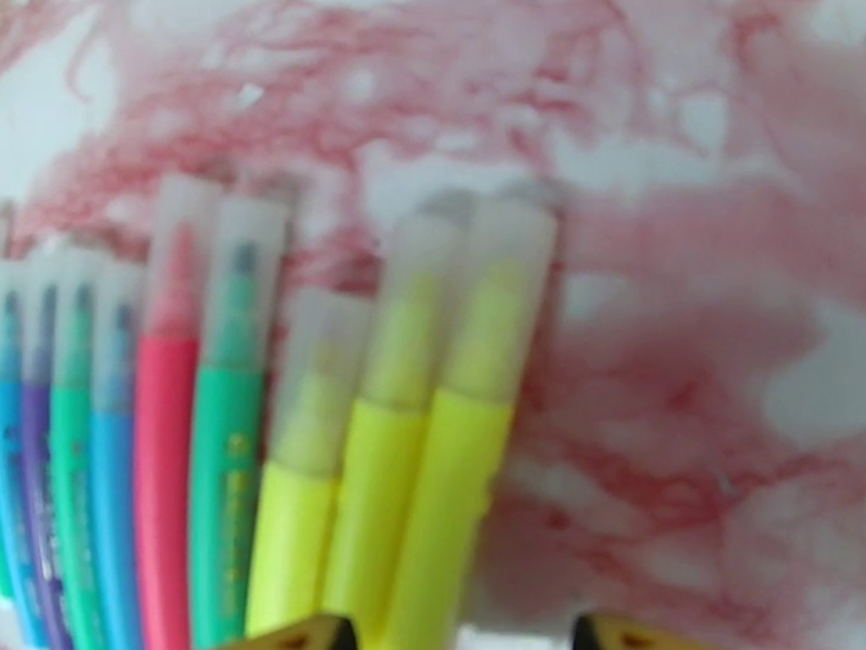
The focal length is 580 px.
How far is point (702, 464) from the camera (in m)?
0.11
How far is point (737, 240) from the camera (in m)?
0.10
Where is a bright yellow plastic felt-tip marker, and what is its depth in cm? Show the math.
Pixel: (512, 232)
Edge pixels: (416, 480), (489, 497)
Size in pixels = √((489 − 416)² + (497 − 480)²) = 75 px
Actual size ≈ 1.4 cm
Distance from the camera = focal length × actual size ÷ size in pixels = 580 × 1.4 ÷ 75 = 10.8 cm
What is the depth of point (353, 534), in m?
0.11
